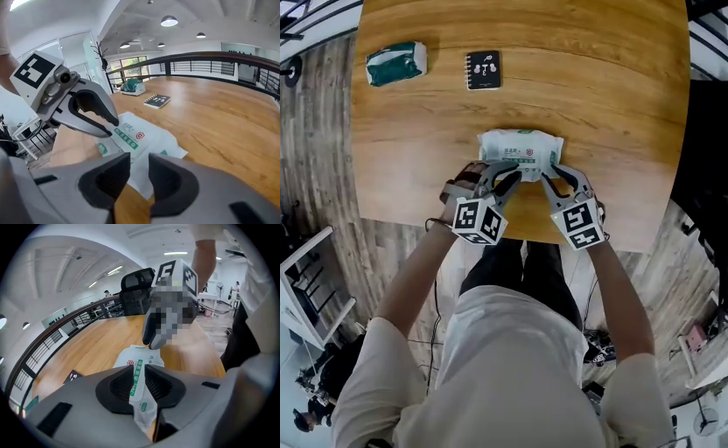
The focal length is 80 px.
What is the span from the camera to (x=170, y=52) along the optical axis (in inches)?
211.64

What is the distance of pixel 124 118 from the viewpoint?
23.0cm

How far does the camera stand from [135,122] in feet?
0.667

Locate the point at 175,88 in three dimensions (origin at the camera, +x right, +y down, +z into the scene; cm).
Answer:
(22.0, -14.6, 48.1)

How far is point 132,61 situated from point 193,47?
4.490 meters

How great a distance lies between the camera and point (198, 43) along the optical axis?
12.841ft

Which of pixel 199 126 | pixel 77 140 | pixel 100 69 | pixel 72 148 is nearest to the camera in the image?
pixel 199 126

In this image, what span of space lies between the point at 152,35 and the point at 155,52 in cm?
172.9

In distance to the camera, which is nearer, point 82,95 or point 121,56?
point 82,95

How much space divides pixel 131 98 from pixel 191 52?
29.52 inches

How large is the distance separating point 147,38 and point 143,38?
11.24 inches

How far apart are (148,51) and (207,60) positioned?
6347 millimetres

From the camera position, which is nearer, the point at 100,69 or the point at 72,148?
the point at 72,148

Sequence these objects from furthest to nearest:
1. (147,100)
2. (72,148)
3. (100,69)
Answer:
(100,69), (147,100), (72,148)

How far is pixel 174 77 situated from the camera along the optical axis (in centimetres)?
77.3

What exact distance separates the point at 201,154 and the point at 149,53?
24.889ft

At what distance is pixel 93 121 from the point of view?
0.123m

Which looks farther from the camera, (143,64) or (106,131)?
(143,64)

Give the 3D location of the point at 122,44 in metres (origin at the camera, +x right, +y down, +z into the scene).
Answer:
(-0.878, -3.465, 3.608)

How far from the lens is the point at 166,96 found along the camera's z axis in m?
0.408

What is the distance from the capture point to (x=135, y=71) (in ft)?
21.021

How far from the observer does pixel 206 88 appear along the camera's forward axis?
39.2cm

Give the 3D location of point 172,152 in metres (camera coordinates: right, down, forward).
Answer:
(0.057, 0.071, 0.135)
